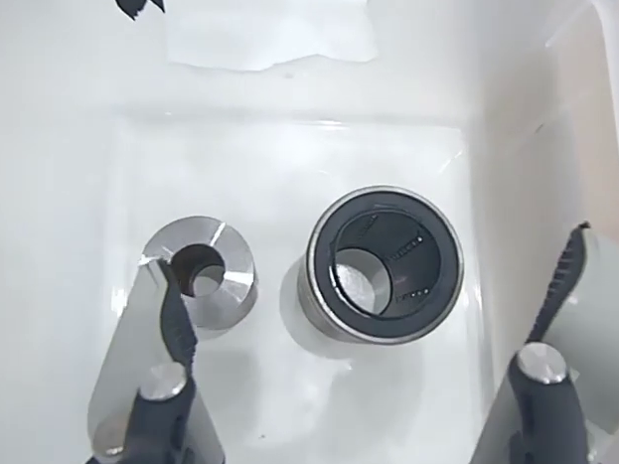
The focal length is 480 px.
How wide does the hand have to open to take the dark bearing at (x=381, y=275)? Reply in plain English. About 51 mm.
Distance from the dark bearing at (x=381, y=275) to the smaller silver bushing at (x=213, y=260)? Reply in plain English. About 71 mm.
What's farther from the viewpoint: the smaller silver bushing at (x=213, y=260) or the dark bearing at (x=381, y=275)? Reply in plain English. The dark bearing is further.
